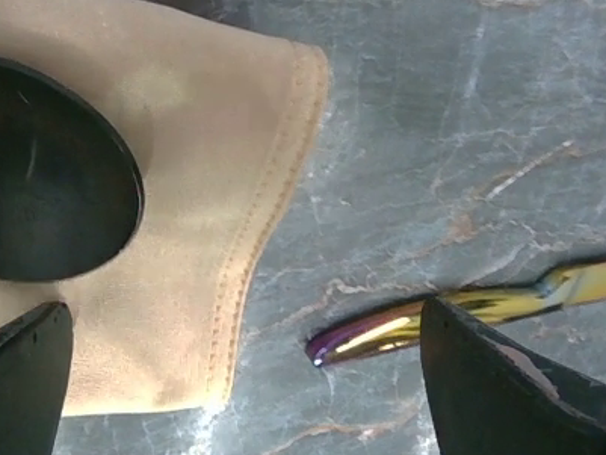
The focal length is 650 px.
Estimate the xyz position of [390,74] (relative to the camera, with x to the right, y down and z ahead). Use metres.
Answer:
(0.022, -0.038, 0.168)

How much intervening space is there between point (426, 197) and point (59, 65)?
12.1cm

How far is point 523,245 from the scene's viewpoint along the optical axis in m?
0.234

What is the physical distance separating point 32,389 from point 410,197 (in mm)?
119

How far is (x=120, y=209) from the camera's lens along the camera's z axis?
11.9 cm

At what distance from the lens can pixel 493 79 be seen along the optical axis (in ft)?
0.607

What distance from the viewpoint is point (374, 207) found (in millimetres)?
190

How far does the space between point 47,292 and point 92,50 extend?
0.188ft

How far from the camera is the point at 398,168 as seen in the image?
186 millimetres

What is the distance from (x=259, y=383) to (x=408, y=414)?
79 mm

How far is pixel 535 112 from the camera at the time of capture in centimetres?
20.0

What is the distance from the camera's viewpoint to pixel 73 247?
12.1cm

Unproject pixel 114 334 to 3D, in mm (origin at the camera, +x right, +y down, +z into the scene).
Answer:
(-45, 25, 152)

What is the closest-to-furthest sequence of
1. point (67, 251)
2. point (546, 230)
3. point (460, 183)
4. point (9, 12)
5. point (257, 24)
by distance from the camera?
point (9, 12), point (67, 251), point (257, 24), point (460, 183), point (546, 230)

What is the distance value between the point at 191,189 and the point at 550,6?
0.115 metres

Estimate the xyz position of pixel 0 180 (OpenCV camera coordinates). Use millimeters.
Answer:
(-53, -8, 110)

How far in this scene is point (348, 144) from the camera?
17.3 cm

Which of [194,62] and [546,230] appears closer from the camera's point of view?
[194,62]

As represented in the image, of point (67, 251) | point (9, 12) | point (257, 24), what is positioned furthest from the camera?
point (257, 24)

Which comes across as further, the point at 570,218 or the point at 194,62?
the point at 570,218

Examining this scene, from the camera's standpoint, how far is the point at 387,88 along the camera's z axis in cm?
17.0

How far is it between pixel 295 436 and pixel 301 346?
0.044 metres

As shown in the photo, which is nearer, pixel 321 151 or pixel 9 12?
pixel 9 12
